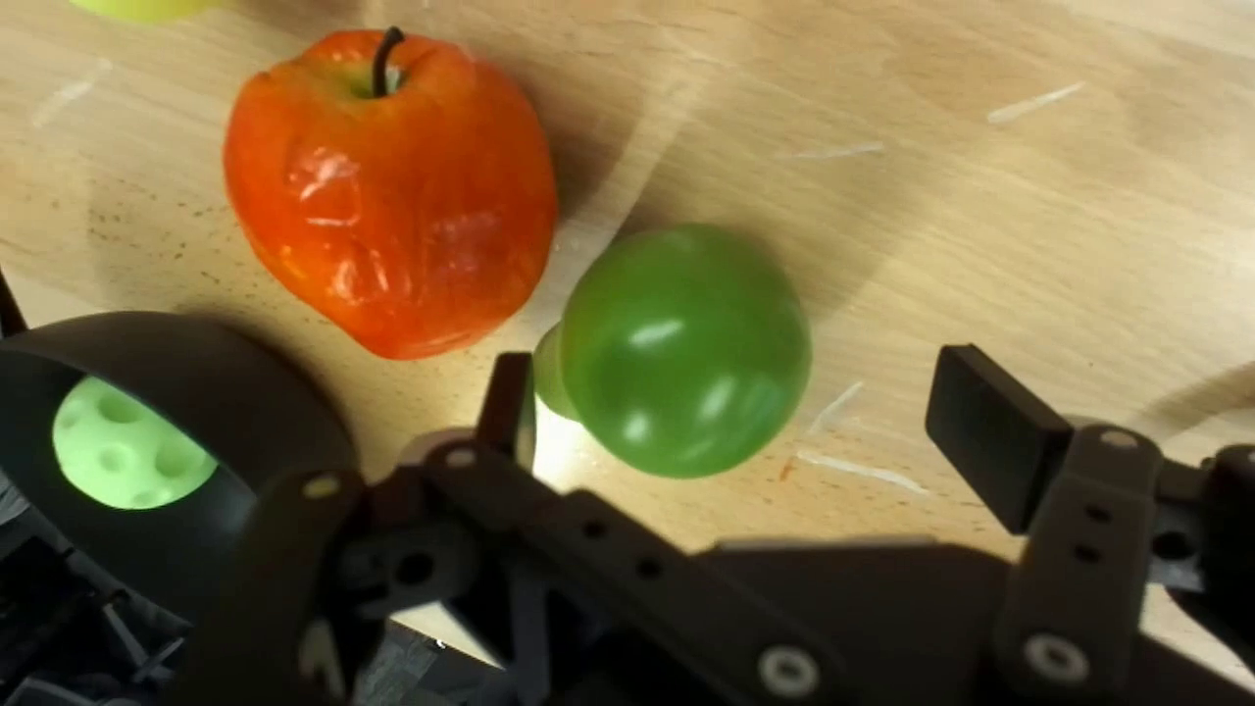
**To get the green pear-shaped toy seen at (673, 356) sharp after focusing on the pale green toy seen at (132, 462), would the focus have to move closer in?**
yes

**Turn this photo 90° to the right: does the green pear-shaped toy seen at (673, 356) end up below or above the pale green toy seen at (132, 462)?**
below

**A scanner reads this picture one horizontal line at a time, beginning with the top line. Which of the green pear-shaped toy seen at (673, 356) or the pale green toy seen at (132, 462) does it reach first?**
the green pear-shaped toy

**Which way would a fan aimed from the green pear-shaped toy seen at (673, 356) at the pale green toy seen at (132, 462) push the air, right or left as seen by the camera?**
left

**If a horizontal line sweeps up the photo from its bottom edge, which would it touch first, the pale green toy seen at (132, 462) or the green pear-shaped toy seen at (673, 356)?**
the pale green toy

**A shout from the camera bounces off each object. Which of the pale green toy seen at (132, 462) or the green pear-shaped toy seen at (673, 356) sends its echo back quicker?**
the green pear-shaped toy

